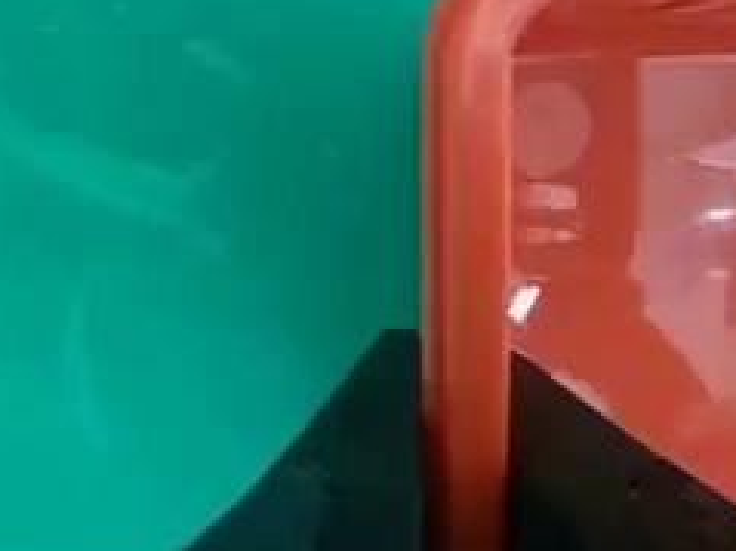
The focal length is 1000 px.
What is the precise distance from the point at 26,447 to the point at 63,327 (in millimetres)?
20

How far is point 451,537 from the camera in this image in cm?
8.2

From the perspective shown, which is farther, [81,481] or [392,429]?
[81,481]

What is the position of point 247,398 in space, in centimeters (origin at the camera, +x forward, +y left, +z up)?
(14.5, 1.8, -1.8)

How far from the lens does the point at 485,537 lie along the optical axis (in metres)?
0.081

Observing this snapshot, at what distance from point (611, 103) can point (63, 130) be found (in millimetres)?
73

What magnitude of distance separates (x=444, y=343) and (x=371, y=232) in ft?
0.204

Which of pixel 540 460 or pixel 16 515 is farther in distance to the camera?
pixel 16 515

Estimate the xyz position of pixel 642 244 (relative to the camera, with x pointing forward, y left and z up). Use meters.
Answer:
(0.135, -0.037, 0.004)

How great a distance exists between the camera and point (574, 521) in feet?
0.217

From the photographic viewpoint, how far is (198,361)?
0.470ft

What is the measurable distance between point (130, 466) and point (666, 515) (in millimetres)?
98

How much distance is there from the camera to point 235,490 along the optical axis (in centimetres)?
15.0

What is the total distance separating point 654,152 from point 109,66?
7.3 centimetres

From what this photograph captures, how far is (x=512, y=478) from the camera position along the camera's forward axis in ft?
0.254

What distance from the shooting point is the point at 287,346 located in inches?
5.65

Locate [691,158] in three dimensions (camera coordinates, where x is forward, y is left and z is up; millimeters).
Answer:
(132, -43, 16)

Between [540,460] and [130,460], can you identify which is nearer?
[540,460]

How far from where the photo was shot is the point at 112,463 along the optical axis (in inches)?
5.79

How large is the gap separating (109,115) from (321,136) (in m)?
0.029

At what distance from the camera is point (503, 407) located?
8.0 centimetres
